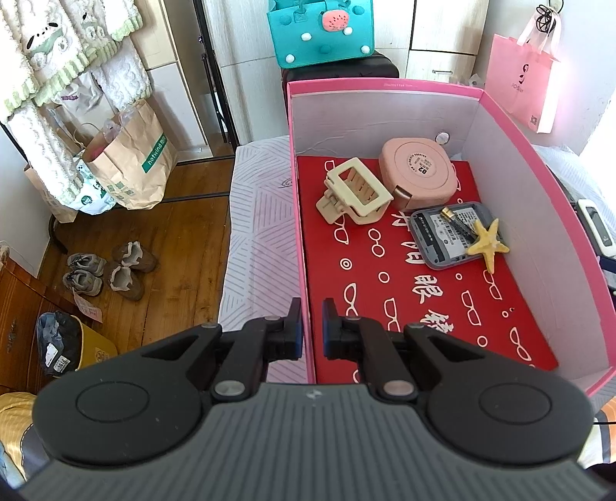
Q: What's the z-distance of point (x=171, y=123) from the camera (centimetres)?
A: It's 106.7 centimetres away.
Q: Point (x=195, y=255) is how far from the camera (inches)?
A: 40.5 inches or so.
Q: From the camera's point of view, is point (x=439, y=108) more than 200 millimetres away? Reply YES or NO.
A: YES
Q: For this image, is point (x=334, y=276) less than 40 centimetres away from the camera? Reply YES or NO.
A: YES
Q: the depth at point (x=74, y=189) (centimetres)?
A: Roughly 60.5 centimetres.
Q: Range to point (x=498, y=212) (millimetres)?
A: Point (x=498, y=212) sits about 247 millimetres away.
